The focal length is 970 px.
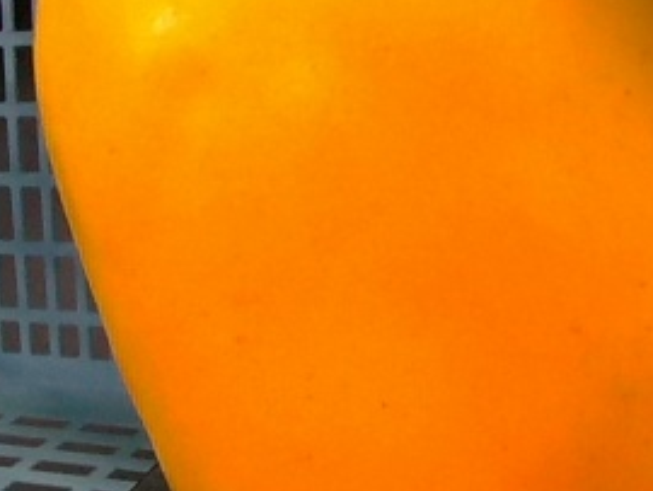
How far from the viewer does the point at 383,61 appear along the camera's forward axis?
0.200 feet

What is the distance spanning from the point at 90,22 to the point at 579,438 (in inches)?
1.68

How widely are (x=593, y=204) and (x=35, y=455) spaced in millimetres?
317

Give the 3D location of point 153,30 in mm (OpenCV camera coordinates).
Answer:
(-11, -14, 64)

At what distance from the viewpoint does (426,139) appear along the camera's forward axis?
0.200 feet

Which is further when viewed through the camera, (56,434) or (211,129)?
(56,434)

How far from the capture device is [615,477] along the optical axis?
0.203 ft

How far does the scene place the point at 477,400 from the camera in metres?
0.06

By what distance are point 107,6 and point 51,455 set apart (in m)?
0.30

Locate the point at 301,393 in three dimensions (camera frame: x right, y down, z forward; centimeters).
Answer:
(-0.2, 1.0, 6.5)

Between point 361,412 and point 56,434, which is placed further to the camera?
point 56,434

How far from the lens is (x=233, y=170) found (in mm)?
63

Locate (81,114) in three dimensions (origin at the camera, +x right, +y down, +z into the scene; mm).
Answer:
(-17, -9, 68)

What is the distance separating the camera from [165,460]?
75 millimetres

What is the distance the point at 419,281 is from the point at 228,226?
0.01 meters

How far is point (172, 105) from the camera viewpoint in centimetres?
6.4

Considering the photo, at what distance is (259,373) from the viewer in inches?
2.60

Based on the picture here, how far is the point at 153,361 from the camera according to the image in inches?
2.75
